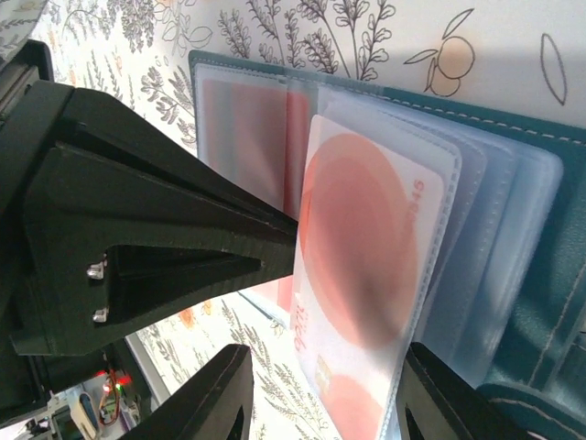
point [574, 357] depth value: 0.077 m
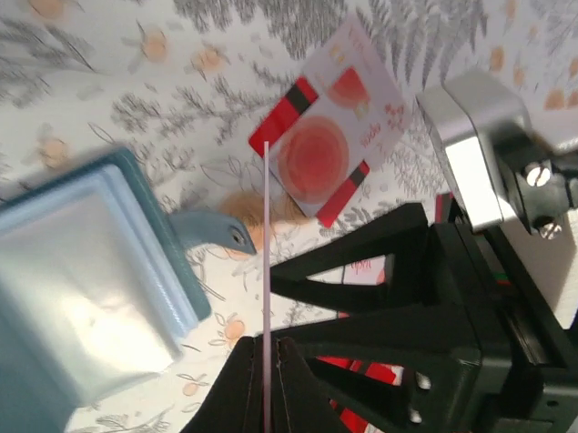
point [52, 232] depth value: 0.160 m
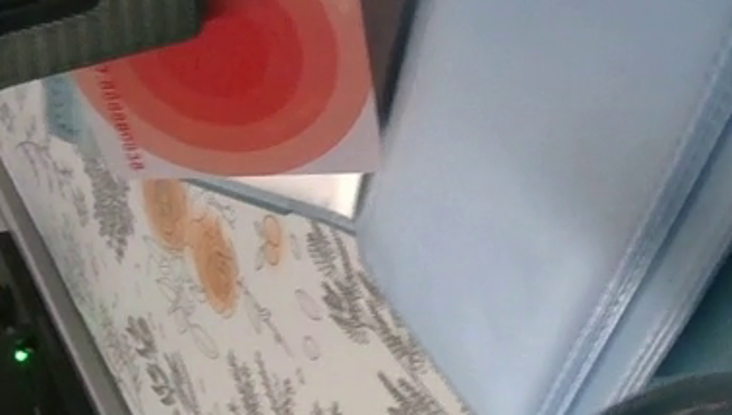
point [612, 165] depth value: 0.105 m
